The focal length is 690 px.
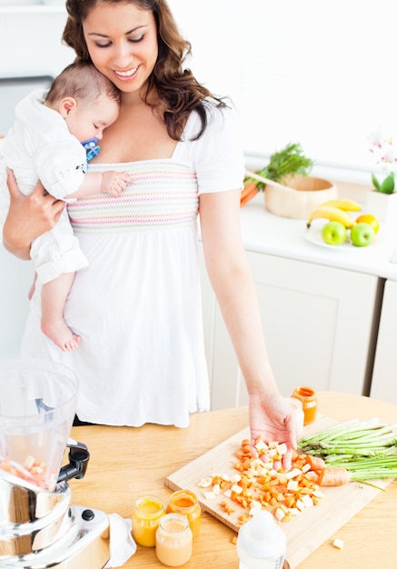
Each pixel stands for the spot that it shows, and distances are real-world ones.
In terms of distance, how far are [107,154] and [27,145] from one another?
17 centimetres

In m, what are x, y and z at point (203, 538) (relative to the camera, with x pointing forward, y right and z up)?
(1.17, 0.01, -0.43)

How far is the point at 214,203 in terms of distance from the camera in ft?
4.84

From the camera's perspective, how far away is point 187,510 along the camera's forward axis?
115 cm

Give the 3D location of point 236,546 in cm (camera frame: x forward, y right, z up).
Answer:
(111, 6, -42)

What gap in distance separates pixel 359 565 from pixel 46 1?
2075 mm

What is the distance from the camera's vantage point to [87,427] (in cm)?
149

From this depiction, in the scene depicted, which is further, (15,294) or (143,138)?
(15,294)

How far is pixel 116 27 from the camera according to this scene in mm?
1355

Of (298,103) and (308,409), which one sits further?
(298,103)

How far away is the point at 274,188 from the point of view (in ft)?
9.25

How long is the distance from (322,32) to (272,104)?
38 cm

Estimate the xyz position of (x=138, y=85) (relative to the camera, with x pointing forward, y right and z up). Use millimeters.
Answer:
(1450, -126, 417)

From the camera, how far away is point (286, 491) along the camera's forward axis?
1.27m

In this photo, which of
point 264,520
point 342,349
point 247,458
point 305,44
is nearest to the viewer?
point 264,520

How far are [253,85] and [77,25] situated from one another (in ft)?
5.69

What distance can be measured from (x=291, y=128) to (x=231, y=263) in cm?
178

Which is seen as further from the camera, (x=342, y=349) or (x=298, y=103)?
(x=298, y=103)

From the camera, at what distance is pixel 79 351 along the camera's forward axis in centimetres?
163

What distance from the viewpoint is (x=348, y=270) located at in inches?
92.7

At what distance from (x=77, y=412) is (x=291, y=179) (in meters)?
1.64

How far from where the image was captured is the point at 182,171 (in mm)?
1489

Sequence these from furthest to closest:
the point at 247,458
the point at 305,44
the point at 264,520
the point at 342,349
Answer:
the point at 305,44 > the point at 342,349 > the point at 247,458 > the point at 264,520
